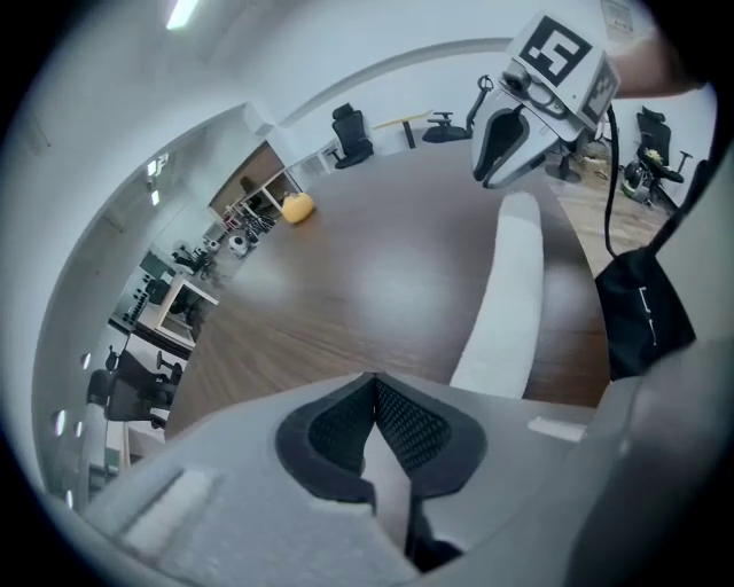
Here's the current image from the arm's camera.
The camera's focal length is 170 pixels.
Depth to the dark tabletop at (379, 263), please. In m, please.
0.25

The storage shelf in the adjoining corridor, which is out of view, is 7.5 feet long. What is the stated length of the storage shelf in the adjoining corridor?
7.5 feet

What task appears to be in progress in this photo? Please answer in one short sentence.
Two grippers appear to be positioned to handle a long white item on a table.

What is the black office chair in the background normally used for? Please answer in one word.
Sitting

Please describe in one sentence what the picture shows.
A fisheye view shows a gripper in the foreground and a second gripper bearing a black-and-white marker above a dark wooden table with a long white item and a yellow object on it, with office chairs in the room beyond.

Estimate the distance from the camera to point (319, 163). In m, please.
2.61

